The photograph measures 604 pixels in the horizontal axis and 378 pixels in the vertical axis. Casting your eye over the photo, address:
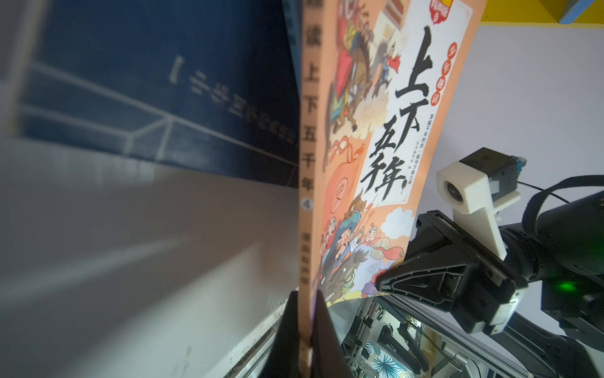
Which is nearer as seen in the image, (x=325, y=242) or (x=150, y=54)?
(x=150, y=54)

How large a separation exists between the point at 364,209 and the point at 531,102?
635 mm

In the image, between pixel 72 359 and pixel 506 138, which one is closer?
pixel 72 359

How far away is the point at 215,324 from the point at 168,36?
4.74 inches

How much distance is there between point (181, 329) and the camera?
91 mm

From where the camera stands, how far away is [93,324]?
0.061 metres

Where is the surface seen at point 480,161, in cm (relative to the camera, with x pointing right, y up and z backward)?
(14.9, 1.6, -17.7)

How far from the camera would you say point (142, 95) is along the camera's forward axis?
0.037m

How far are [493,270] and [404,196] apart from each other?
10.3cm

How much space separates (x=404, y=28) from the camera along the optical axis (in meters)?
0.092

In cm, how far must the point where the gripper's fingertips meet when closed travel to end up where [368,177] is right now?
7.4

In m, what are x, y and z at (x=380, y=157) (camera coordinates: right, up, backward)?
(0.047, 0.014, -0.127)

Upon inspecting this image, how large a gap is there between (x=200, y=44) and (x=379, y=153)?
10.5 cm

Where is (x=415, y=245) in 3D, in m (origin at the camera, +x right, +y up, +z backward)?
(0.117, -0.062, -0.220)

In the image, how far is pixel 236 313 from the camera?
0.123m

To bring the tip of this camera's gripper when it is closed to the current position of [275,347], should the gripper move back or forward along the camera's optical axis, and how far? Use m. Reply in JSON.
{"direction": "back", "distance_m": 0.032}

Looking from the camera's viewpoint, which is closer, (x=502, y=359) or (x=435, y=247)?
(x=435, y=247)

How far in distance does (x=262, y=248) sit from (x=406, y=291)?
0.541ft

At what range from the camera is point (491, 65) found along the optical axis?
1.656 feet

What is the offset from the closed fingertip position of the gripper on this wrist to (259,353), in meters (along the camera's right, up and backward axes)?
(-0.037, -0.083, -0.079)

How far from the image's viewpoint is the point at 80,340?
5.9 cm

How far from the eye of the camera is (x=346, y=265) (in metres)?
0.166

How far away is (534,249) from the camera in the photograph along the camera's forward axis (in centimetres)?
20.5

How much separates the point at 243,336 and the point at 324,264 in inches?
2.87

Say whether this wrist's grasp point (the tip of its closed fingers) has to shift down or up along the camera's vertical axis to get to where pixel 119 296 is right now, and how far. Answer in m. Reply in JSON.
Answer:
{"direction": "up", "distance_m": 0.018}

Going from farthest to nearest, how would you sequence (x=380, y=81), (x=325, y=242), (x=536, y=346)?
(x=536, y=346) > (x=325, y=242) > (x=380, y=81)

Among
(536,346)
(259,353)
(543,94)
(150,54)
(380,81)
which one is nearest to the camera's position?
(150,54)
